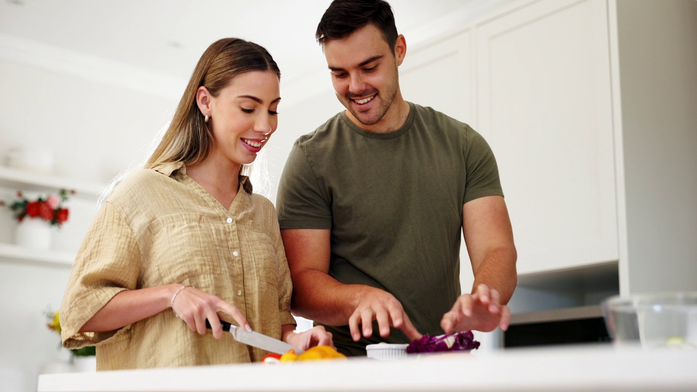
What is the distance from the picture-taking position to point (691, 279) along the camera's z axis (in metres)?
2.44

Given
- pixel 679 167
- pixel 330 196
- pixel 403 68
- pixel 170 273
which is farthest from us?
pixel 403 68

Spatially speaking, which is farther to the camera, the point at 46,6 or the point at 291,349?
the point at 46,6

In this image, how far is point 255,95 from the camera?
1422 millimetres

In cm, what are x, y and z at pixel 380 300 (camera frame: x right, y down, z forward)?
(5, 17, 114)

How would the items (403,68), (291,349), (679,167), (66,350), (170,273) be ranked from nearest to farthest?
(291,349) < (170,273) < (679,167) < (403,68) < (66,350)

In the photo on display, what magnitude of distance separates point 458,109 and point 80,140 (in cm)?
230

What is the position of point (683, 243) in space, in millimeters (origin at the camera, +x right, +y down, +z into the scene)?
(1144, 163, 2451)

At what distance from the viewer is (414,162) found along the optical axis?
1613 millimetres

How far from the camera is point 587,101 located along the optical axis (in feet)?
8.20

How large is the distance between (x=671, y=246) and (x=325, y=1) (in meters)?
1.85

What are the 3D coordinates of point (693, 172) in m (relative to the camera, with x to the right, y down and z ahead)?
(1.22, -0.08, 2.54)

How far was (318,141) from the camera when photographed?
1656mm

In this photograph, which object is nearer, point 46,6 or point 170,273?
point 170,273

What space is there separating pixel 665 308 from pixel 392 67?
1084 millimetres

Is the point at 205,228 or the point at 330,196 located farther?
the point at 330,196

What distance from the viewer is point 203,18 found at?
3.58m

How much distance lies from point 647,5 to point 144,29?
244 centimetres

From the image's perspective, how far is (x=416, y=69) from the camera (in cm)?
322

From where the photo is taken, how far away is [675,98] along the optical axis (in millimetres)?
2555

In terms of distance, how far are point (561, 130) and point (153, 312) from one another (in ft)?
6.06

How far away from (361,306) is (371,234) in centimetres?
42

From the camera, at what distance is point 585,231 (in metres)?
2.44
